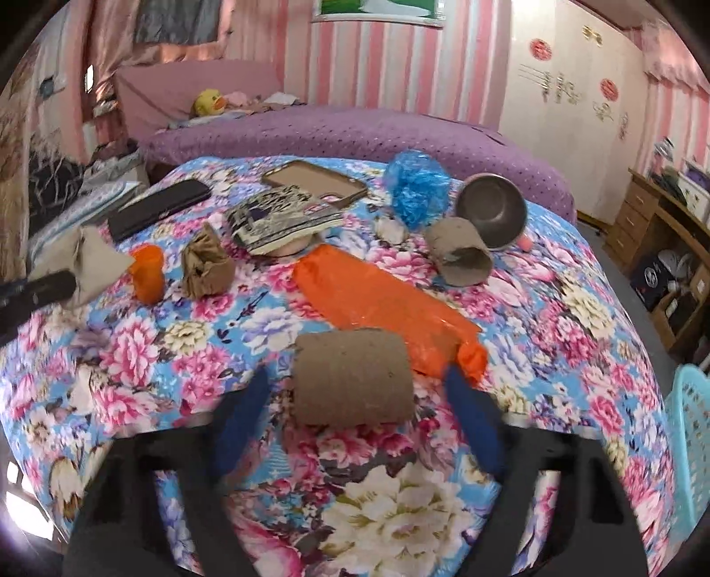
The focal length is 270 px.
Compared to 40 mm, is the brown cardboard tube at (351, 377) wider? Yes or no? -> yes
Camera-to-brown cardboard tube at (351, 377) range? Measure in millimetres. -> 117 mm
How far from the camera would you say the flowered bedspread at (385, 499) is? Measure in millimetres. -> 95 mm
